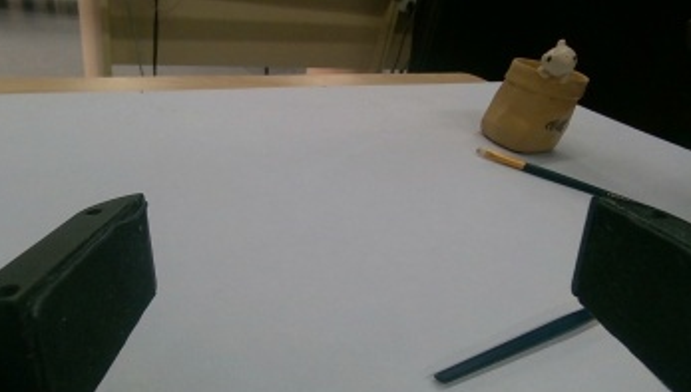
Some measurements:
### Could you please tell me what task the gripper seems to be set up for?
It seems to be set up to pick up the slender tools lying on the table, perhaps to place them in the holder.

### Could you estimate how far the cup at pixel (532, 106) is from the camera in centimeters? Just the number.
41.9

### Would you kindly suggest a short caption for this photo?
Gripper over a white tabletop

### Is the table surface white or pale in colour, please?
Yes, the table surface is pale and whitish.

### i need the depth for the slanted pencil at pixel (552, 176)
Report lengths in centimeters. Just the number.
39.9

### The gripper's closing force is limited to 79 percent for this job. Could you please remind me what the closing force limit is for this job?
The closing force is limited to 79 percent.

